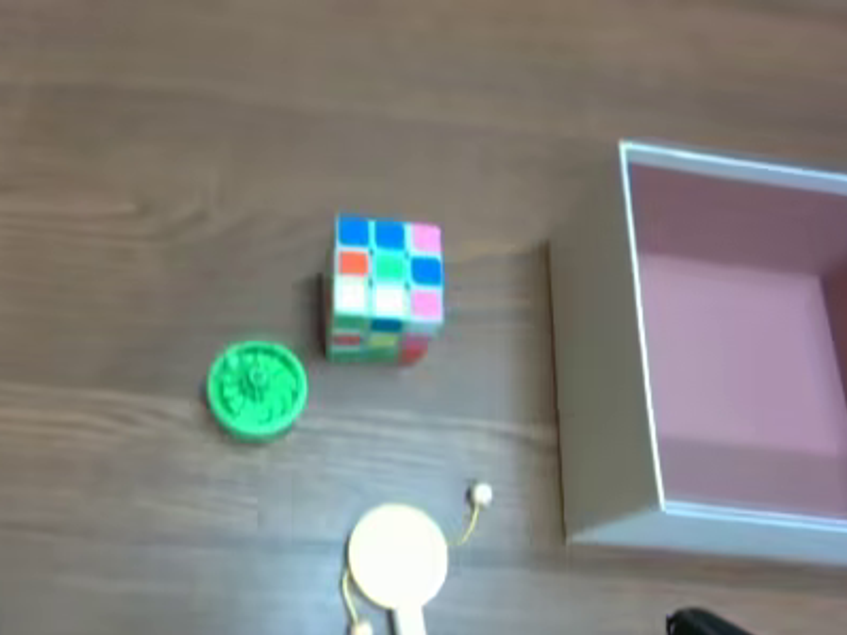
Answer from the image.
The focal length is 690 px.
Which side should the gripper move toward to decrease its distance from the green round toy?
left
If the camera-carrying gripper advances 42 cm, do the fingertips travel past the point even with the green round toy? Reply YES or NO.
YES
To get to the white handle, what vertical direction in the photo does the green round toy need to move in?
down
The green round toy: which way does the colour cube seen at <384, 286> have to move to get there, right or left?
left
